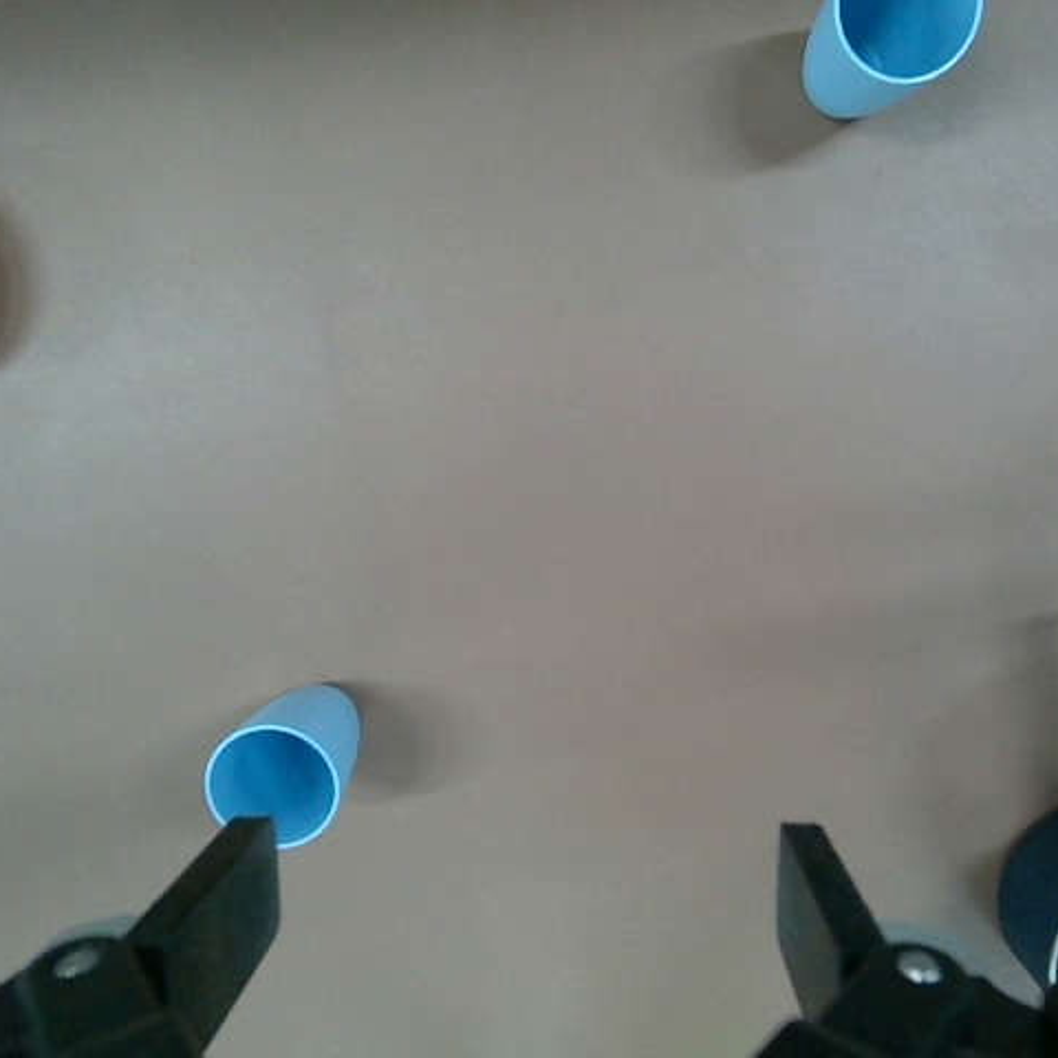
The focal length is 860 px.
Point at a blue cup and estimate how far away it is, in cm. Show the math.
Pixel: (922, 42)
Endpoints: (805, 59), (959, 59)
Apparent span = 959 - 805 = 154 px
Physical span ≈ 9.2 cm
Depth = focal length * physical span / apparent span = 860 * 9.2 / 154 = 51.4 cm
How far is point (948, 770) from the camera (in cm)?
62.8
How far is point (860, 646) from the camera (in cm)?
60.8
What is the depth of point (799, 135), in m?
0.547
